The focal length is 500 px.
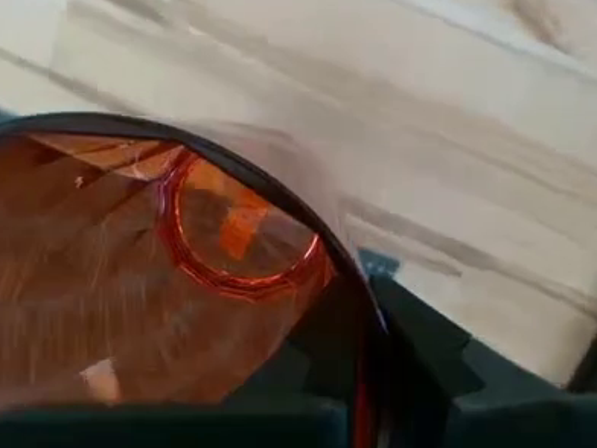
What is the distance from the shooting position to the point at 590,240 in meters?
0.215

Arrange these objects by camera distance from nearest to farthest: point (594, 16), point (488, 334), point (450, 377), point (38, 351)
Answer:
point (450, 377) < point (38, 351) < point (594, 16) < point (488, 334)

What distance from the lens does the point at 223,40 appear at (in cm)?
20.3

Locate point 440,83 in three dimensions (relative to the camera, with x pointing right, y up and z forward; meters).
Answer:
(0.059, 0.059, 0.202)

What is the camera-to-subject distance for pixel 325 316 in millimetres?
83

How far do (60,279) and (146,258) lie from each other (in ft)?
0.081

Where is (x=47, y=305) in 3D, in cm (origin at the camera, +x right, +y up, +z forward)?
(-6.5, -2.1, 13.0)

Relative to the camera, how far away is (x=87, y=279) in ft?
0.450

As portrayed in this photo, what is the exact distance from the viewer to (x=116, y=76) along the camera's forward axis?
0.684 ft

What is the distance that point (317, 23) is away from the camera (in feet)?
0.653

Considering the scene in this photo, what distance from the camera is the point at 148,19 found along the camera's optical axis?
20.2cm

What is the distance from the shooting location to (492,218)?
0.707 feet

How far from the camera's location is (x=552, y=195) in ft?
0.692

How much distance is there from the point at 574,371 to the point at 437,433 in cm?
21.0

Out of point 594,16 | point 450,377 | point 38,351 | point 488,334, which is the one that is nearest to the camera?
point 450,377

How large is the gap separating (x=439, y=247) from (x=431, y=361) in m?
0.160

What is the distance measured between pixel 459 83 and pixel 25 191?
16.3cm

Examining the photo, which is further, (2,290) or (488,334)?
(488,334)

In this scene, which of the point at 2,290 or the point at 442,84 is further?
the point at 442,84

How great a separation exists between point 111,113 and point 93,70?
19mm

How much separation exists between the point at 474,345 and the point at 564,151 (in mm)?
166

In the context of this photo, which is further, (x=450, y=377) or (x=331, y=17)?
(x=331, y=17)

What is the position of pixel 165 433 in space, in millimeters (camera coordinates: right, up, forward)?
(-9, -14, 33)
